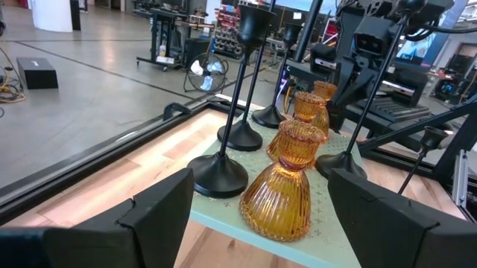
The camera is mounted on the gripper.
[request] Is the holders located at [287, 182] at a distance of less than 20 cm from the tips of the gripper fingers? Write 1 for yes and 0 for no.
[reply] 1
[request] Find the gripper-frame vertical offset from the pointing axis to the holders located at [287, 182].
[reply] down by 5.6 cm
